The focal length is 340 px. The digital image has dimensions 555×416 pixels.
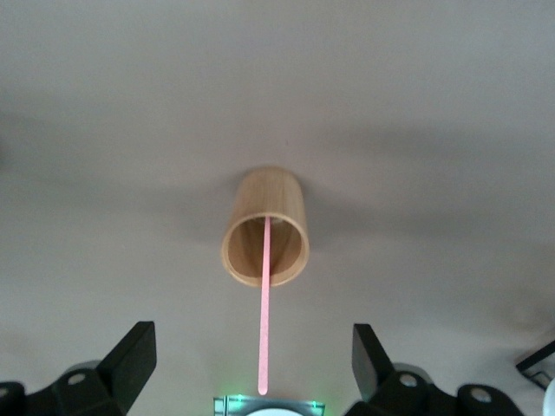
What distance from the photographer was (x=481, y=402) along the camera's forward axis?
0.303 ft

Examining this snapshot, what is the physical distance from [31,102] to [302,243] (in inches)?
13.33

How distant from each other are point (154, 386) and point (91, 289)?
0.721ft

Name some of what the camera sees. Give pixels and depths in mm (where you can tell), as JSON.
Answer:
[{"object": "pink chopstick", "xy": [264, 302], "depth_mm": 314}, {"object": "tan wooden cup", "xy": [268, 221]}]

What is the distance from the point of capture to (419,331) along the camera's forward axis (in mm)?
509

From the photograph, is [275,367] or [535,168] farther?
[275,367]

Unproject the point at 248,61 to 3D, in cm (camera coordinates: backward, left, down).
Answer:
(-34.9, 3.3, -15.5)

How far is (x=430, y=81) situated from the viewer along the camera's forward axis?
0.35 m

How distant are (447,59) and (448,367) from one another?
1.539 feet

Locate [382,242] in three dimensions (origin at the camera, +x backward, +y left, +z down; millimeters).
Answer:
(-441, -136, 43)

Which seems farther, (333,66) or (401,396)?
(333,66)

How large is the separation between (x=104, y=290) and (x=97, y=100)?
27.2cm

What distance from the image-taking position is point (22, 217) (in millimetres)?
434

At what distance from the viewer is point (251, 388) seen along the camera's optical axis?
57.4cm

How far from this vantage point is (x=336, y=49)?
343 mm

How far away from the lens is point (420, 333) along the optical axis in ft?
1.67

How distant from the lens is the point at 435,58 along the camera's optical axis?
345 mm

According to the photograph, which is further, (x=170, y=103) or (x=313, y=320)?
(x=313, y=320)
